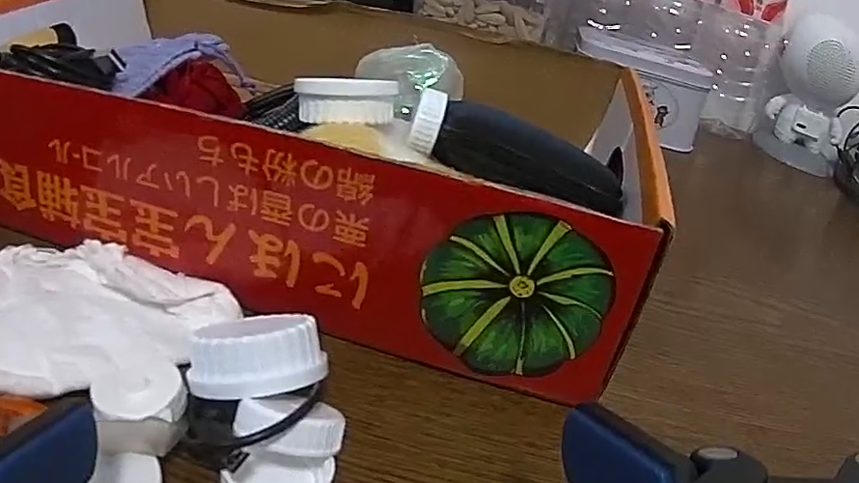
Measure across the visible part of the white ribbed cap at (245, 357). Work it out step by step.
Real size: about 3.7 cm
Endpoints: (191, 365), (320, 348)
Size in the image = sqrt((320 - 191)^2 + (365 - 348)^2) = 130 px
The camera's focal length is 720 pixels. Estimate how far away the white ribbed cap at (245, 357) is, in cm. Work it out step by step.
Distance from the camera = focal length * real size / size in the image = 720 * 3.7 / 130 = 20.5 cm
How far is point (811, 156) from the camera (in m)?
0.525
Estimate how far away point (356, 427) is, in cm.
21.2
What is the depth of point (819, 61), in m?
0.486
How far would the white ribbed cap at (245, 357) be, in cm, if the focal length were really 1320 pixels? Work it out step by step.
Distance from the camera = focal length * real size / size in the image = 1320 * 3.7 / 130 = 37.6 cm
